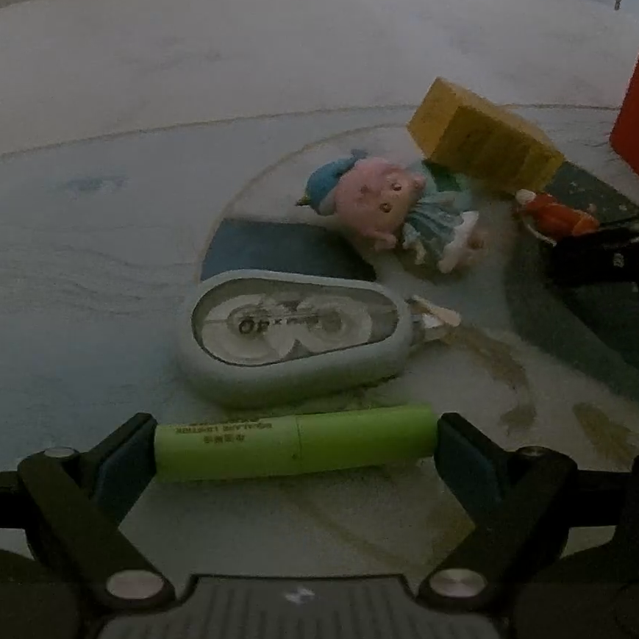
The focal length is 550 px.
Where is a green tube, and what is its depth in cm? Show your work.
Location: (296, 448)
Opposite edges: (295, 414), (300, 476)
Apparent size = √((300 - 295)² + (476 - 414)²) = 62 px
Actual size ≈ 1.6 cm
Distance from the camera = focal length × actual size / apparent size = 550 × 1.6 / 62 = 14.2 cm
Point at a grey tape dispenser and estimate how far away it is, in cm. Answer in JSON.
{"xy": [296, 338], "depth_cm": 17.3}
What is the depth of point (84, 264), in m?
0.209
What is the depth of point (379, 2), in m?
0.431
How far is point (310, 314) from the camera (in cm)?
18.0
